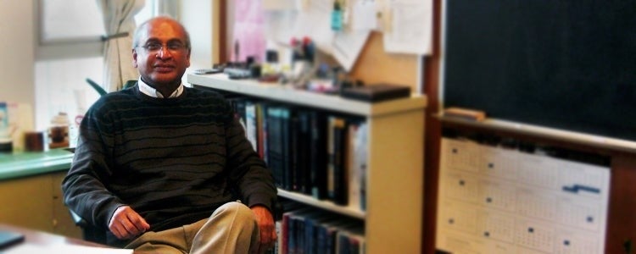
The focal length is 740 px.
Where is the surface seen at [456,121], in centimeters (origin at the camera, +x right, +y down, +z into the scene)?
(35, -1, 188)

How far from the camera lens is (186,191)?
2.02m

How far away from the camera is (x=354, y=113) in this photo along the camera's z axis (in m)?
1.82

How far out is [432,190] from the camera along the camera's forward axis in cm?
200

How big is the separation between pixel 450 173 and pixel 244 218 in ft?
1.81

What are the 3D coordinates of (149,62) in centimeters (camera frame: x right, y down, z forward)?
(-46, -18, 203)

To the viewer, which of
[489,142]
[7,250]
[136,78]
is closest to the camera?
[7,250]

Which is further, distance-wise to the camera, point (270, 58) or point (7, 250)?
point (270, 58)

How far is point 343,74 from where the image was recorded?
192cm

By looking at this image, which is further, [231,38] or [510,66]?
[231,38]

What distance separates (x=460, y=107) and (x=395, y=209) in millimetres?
314

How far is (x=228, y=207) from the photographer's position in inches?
75.2

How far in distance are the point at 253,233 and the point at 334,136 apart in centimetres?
33

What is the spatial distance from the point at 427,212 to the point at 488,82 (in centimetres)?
41

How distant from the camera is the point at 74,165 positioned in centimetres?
198

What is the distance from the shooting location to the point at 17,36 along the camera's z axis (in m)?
2.20

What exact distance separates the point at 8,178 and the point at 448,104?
122 cm

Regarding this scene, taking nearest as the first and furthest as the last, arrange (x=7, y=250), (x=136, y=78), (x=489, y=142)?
(x=7, y=250) < (x=489, y=142) < (x=136, y=78)

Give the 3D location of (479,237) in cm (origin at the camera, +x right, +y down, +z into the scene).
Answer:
(42, 29, 194)

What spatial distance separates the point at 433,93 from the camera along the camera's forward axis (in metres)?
1.92

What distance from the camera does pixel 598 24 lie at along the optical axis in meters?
1.65

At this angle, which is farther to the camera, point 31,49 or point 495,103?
point 31,49

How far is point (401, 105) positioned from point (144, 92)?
0.73 m
